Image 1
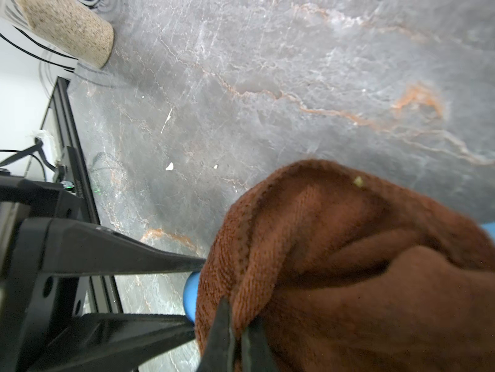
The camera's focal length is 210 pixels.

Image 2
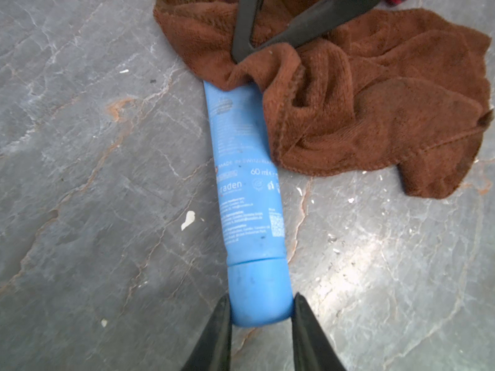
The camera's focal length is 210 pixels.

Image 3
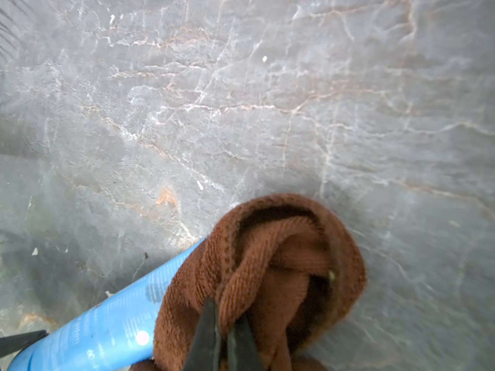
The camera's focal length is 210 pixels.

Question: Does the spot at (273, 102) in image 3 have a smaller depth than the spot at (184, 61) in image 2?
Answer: yep

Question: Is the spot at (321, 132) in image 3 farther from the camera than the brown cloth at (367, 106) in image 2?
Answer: nope

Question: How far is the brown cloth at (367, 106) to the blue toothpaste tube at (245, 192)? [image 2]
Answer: approximately 4 inches

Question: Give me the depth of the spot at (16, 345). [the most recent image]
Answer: approximately 4 inches

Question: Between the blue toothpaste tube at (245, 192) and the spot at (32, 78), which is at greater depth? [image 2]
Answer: the spot at (32, 78)

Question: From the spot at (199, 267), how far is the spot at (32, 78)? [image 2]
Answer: approximately 6 inches

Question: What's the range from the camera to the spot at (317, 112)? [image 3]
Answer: approximately 4 inches

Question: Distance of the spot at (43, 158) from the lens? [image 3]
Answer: approximately 7 inches

